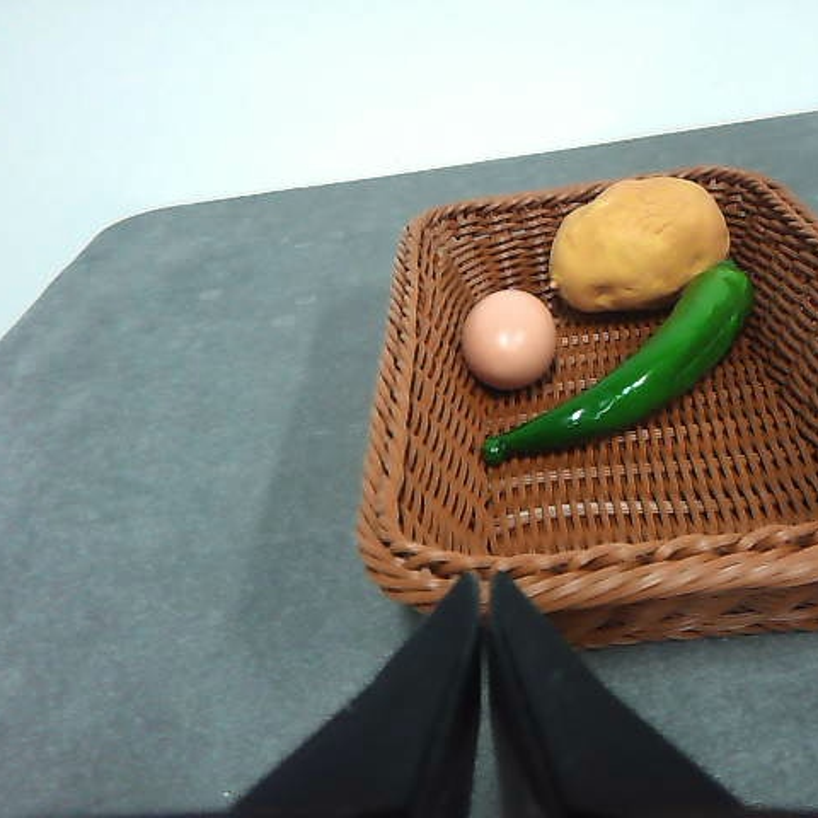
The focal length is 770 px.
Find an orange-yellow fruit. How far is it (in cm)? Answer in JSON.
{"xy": [638, 244], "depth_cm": 36.5}
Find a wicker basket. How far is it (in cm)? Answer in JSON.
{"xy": [440, 428], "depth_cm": 29.4}
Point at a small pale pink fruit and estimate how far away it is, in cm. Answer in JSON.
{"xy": [510, 336], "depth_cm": 33.8}
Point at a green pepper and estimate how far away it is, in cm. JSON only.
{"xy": [636, 368], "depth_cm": 31.9}
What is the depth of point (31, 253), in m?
0.701
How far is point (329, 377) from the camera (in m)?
0.413
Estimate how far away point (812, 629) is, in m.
0.246
